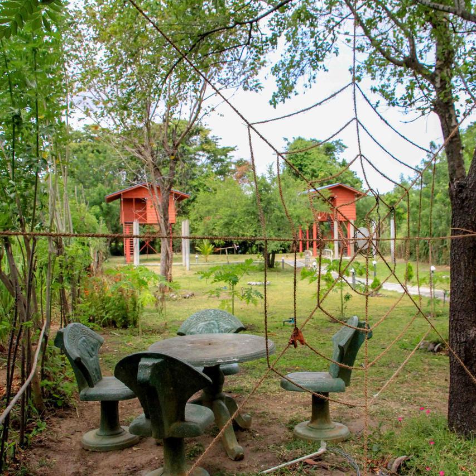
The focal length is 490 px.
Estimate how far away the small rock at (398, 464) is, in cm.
288.7
